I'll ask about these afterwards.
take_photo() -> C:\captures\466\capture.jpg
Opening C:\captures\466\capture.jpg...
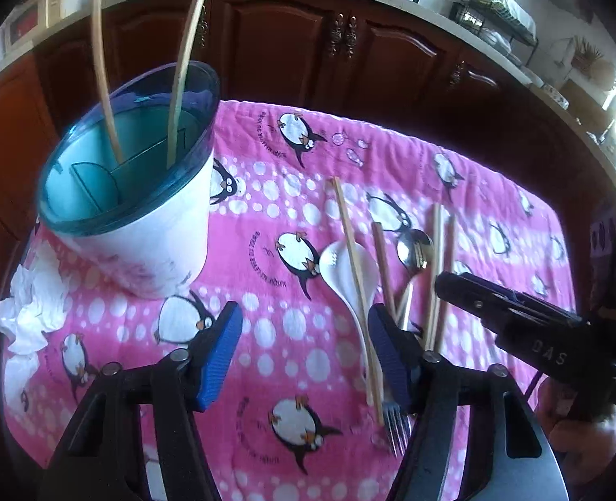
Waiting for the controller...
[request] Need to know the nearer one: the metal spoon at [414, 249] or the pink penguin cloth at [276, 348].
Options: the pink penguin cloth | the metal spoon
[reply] the pink penguin cloth
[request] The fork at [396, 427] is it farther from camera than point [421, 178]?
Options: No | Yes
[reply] No
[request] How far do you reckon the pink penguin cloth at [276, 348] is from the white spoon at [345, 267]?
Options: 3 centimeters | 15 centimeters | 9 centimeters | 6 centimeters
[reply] 9 centimeters
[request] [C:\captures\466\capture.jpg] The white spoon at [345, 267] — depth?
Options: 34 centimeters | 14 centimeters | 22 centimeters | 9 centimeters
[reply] 22 centimeters
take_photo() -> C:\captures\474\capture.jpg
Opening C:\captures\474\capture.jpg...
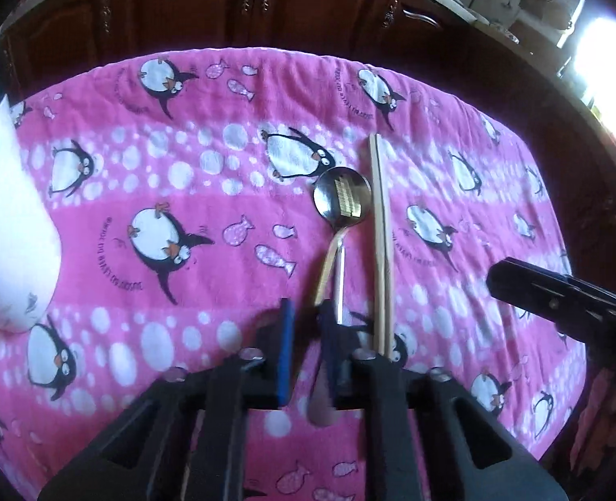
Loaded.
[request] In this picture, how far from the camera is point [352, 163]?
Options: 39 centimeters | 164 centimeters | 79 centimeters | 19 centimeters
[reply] 19 centimeters
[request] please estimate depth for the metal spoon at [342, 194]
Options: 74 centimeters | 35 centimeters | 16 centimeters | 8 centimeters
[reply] 16 centimeters
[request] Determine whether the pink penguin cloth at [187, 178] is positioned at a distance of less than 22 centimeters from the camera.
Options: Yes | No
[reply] Yes
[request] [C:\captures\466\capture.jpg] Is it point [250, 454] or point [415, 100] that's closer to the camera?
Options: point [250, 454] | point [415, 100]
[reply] point [250, 454]
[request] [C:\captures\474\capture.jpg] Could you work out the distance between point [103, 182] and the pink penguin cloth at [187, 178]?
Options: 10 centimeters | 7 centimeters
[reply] 7 centimeters
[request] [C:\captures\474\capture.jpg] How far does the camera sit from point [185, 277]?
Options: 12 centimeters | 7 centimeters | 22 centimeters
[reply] 12 centimeters
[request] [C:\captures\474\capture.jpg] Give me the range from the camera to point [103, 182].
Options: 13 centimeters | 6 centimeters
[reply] 13 centimeters
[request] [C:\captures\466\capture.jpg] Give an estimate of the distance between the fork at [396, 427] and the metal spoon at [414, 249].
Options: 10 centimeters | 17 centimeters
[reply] 17 centimeters
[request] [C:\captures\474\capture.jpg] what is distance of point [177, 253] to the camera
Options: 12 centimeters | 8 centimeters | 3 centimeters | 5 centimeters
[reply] 12 centimeters
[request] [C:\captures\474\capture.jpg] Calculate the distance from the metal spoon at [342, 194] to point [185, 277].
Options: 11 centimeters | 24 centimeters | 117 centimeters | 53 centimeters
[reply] 11 centimeters
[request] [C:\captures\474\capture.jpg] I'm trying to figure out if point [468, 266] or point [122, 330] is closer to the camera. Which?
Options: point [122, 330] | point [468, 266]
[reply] point [122, 330]
